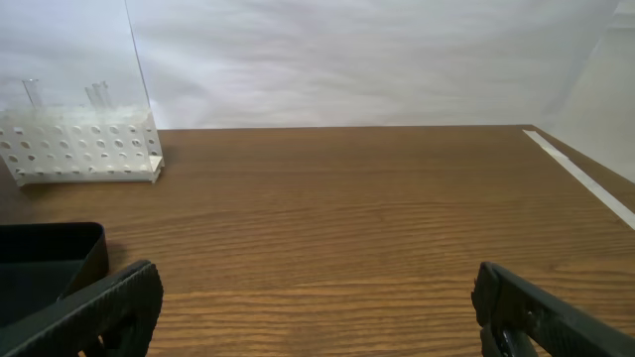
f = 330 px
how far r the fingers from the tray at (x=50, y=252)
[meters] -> 0.35 m
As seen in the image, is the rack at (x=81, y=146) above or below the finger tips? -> above
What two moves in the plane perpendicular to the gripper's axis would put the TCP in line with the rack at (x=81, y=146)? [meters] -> left: 0.31 m and down: 0.08 m
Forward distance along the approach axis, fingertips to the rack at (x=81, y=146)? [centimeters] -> 31 cm
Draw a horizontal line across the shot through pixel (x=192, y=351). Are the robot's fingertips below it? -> no
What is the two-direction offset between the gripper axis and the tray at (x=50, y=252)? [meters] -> left: 0.27 m and down: 0.14 m
